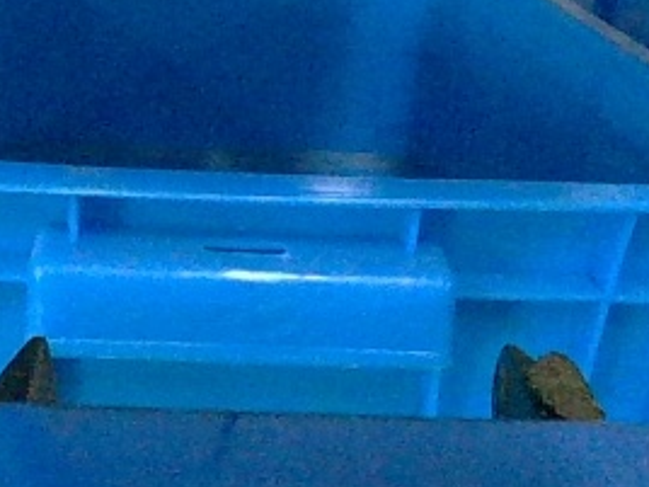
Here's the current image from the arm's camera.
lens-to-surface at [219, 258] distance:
231 millimeters
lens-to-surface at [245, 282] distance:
229 millimeters
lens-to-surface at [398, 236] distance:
241 millimeters
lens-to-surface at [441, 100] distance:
598 millimeters
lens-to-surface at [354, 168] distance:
653 millimeters
